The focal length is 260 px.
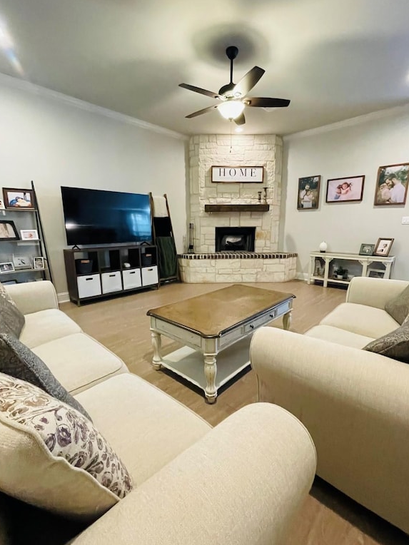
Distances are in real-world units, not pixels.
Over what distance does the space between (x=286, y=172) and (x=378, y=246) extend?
221cm

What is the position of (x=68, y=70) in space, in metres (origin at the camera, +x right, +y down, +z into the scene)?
(-1.50, -2.23, 2.90)

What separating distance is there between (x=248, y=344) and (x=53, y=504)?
2029mm

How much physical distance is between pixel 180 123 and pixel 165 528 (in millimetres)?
4944

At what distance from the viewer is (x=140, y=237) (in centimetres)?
442

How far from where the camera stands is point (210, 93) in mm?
2538

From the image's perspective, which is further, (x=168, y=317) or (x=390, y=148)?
(x=390, y=148)

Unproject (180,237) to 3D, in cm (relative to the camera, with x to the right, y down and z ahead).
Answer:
(-49, -72, 533)

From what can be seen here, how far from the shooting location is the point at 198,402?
1.63 metres

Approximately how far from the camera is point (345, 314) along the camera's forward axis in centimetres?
192

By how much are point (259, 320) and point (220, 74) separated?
9.37ft

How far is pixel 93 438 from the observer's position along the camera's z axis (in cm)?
51

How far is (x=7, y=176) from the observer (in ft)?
10.5

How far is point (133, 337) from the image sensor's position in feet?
8.43

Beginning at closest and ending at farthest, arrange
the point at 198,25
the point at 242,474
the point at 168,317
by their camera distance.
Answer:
the point at 242,474 < the point at 168,317 < the point at 198,25

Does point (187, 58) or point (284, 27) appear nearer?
point (284, 27)

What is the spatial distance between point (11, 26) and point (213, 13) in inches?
69.0

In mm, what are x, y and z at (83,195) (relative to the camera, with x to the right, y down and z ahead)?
(-1721, -1087, 3693)

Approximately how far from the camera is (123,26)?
2274 millimetres

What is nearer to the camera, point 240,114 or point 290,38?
point 290,38

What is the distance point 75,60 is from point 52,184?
151cm

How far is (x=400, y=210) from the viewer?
400 centimetres

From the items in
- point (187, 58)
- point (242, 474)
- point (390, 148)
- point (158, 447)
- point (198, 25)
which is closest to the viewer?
point (242, 474)
